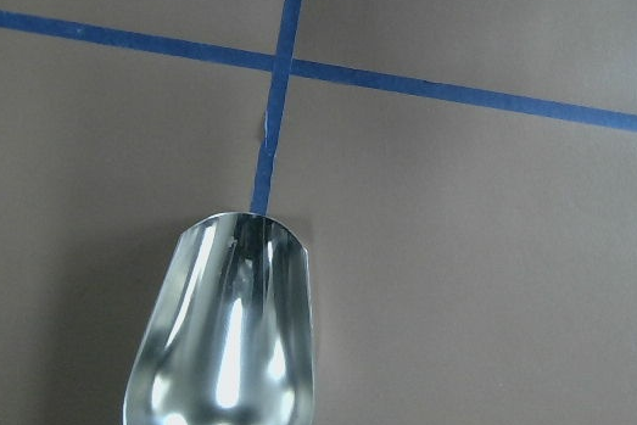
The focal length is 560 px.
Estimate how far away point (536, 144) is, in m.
0.34
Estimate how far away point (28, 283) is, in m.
0.33
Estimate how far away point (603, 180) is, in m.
0.35
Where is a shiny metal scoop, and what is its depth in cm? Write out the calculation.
Location: (223, 370)
Endpoints: (146, 331), (311, 331)
Span in the image = 311 - 146 = 165 px
Physical span ≈ 8.9 cm
Distance = focal length · physical span / span in the image = 560 · 8.9 / 165 = 30.2 cm
